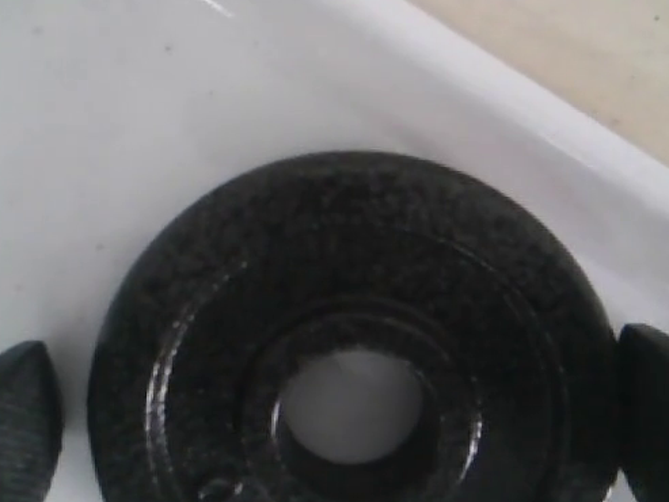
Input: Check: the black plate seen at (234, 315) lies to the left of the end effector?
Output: yes
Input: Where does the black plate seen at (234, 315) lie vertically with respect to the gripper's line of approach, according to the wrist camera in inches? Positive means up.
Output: 0.8
